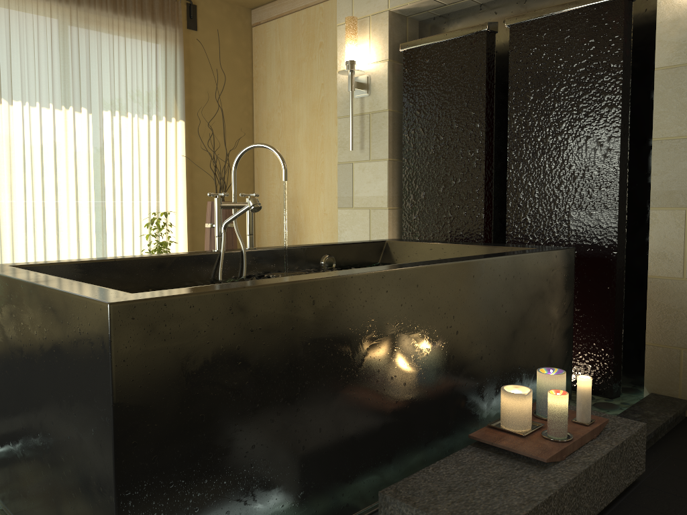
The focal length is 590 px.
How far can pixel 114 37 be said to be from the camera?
4.34m

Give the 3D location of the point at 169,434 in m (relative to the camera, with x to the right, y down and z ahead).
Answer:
(-0.38, 0.40, 1.28)

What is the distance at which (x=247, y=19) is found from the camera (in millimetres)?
5180

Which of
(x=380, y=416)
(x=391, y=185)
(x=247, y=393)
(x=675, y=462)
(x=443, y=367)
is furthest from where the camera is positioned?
(x=391, y=185)

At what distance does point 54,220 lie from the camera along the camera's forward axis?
13.5 ft

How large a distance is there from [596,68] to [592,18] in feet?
0.79

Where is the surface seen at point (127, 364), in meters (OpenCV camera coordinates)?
(-0.44, 0.24, 1.21)

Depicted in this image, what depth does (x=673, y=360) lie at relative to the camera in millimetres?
2656

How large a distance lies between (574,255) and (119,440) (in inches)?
83.7

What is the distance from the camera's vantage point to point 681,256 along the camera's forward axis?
8.56 feet

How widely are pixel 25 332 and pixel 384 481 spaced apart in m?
1.10

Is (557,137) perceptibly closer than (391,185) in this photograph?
Yes

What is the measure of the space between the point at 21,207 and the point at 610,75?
3628 mm

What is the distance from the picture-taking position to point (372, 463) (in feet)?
5.78

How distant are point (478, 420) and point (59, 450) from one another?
1.40 m

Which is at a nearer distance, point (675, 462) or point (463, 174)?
point (675, 462)

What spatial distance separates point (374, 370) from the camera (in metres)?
1.75

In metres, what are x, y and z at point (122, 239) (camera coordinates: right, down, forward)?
(-1.65, -0.07, 4.44)

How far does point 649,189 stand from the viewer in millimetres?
2970

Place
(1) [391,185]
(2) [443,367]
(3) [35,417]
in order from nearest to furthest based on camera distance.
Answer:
1. (3) [35,417]
2. (2) [443,367]
3. (1) [391,185]

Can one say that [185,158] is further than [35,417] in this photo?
Yes

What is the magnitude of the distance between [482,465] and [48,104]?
3.70 meters

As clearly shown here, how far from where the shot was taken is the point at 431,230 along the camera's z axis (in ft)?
11.8
